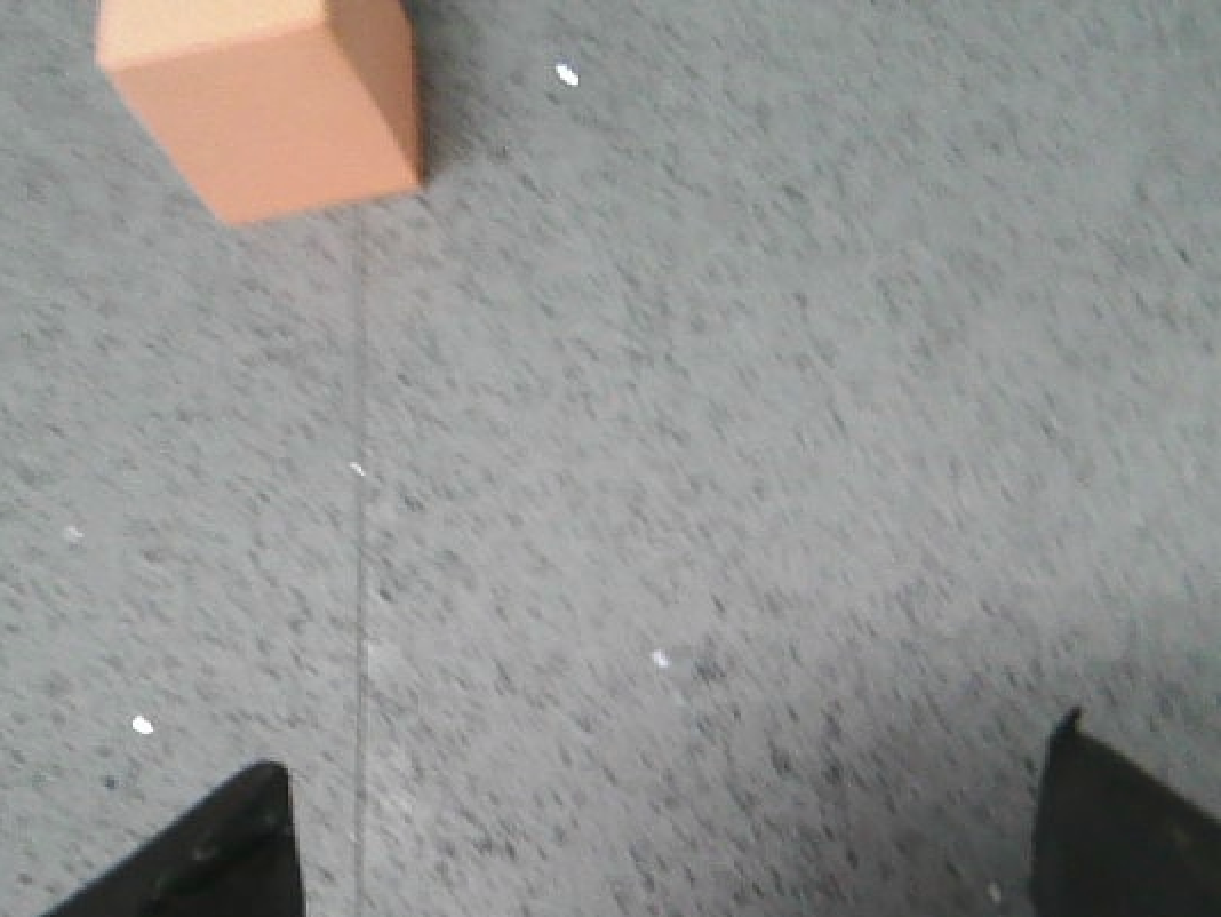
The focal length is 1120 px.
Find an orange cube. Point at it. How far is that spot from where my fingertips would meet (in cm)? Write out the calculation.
Where the fingertips would meet: at (675, 831), depth ~ 11.7 cm
Orange cube: at (275, 101), depth ~ 29.2 cm
Ahead = object depth - fingertip depth = 29.2 - 11.7 = 17.5 cm
Right of the fingertips ~ -9.8 cm
Down from the fingertips ~ -14.0 cm
Distance = sqrt(ahead**2 + right**2 + down**2) = sqrt(17.5**2 + (-9.8)**2 + (-14.0)**2) = 24.5 cm
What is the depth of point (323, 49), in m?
0.279
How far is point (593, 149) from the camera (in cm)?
32.6
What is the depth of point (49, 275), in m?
0.337
